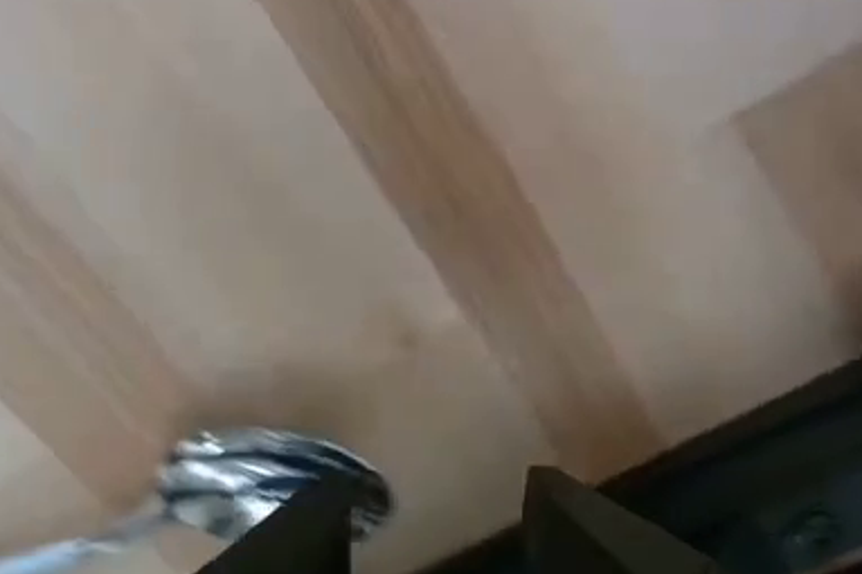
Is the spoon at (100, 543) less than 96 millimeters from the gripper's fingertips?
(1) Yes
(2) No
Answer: (2)
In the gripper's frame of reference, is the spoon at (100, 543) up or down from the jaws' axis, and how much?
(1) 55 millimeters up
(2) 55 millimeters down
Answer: (2)
